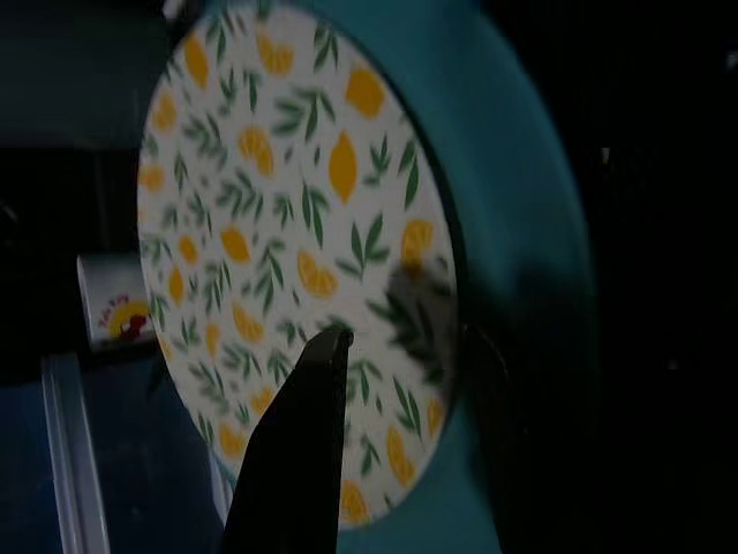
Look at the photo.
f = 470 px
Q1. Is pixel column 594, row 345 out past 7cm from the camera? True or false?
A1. true

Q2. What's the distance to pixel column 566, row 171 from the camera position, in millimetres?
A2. 92mm.

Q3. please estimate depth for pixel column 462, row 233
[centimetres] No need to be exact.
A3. It's roughly 11cm from the lens.

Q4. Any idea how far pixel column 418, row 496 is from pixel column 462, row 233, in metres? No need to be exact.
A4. About 0.08m.

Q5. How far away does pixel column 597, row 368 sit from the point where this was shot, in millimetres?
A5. Pixel column 597, row 368 sits about 90mm away.

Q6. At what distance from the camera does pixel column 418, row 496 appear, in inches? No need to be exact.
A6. About 6in from the camera.

